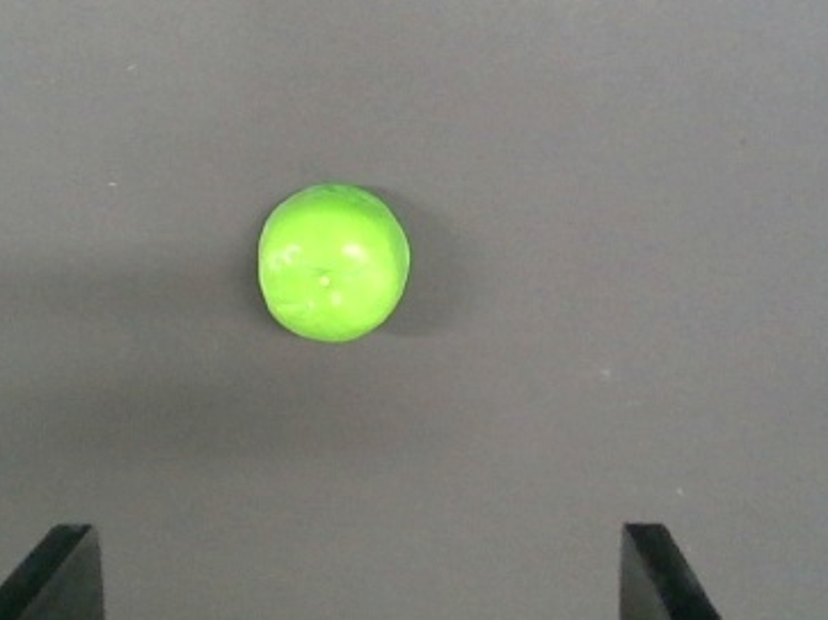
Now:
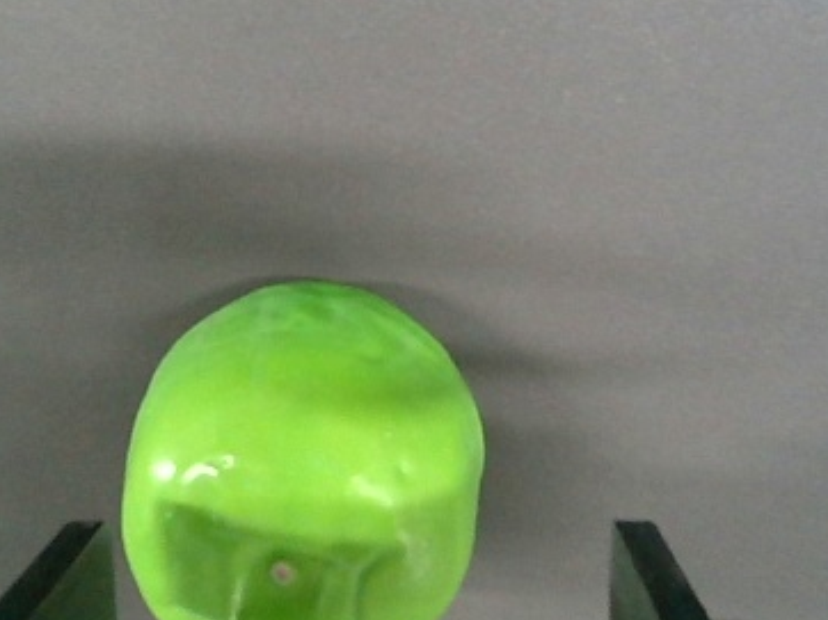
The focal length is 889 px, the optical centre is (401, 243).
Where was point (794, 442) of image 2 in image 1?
[557, 249]
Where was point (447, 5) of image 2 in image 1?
[375, 63]
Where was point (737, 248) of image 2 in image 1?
[516, 159]
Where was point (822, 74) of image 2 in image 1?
[541, 78]
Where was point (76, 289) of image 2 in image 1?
[221, 204]
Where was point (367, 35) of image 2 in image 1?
[342, 79]
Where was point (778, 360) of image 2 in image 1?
[543, 209]
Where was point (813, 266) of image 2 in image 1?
[551, 164]
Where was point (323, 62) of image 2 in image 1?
[325, 92]
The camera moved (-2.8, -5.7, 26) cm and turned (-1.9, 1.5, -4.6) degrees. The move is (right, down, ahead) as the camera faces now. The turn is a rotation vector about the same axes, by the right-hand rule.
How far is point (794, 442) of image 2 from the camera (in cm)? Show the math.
Match in image 1: (557, 249)
Lens distortion: small
Corrected for the turn = (557, 249) rotated by (1.9, -1.5, 4.6) degrees = (533, 231)
Shift in x = 533 - 794 = -261 px
Pixels from centre = 533 - 401 = 132 px
Depth = (focal length * move right - pixels from centre * move ahead) / shift = (889 * (-2.8) - 132 * 26) / (-261) = (-2489.2 - 3432) / (-261) = -5921.2 / (-261) = 22.7 cm
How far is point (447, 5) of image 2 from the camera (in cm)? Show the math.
Match in image 1: (375, 63)
Lens distortion: small
Corrected for the turn = (375, 63) rotated by (1.9, -1.5, 4.6) degrees = (367, 29)
Shift in x = 367 - 447 = -80 px
Pixels from centre = 367 - 401 = -34 px
Depth = (focal length * move right - pixels from centre * move ahead) / shift = (889 * (-2.8) - (-34) * 26) / (-80) = (-2489.2 - (-884)) / (-80) = -1605.2 / (-80) = 20.1 cm
